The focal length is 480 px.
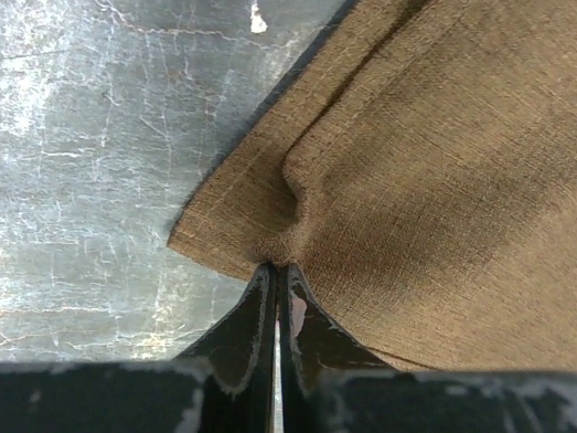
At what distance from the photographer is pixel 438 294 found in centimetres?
19.1

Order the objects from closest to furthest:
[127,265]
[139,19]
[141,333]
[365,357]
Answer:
[365,357], [139,19], [127,265], [141,333]

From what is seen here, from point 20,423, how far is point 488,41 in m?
0.146

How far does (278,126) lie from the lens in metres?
0.145

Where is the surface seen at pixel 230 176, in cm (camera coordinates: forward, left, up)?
(15.2, 1.9, 1.3)

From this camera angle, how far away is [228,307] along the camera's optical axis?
0.636 ft

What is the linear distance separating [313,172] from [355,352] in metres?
0.081

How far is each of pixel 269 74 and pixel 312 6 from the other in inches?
0.86

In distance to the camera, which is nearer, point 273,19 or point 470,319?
point 273,19

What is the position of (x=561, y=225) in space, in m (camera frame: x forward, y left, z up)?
(0.182, -0.104, -0.004)

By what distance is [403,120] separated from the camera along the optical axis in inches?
5.85

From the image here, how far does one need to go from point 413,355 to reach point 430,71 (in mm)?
126

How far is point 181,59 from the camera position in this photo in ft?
0.422

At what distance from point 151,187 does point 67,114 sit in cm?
3.3

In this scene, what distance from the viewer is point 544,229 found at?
0.595 ft

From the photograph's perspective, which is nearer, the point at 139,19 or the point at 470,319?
the point at 139,19

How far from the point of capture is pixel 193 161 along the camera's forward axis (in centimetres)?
14.9

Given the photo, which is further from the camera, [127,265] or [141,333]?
[141,333]

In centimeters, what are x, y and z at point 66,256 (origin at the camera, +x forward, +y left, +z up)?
(16.1, 7.5, -1.4)

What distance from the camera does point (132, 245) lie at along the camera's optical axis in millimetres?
164

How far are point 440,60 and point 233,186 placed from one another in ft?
0.241

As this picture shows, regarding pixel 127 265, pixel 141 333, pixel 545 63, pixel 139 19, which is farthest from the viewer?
pixel 141 333

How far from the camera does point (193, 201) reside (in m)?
0.157
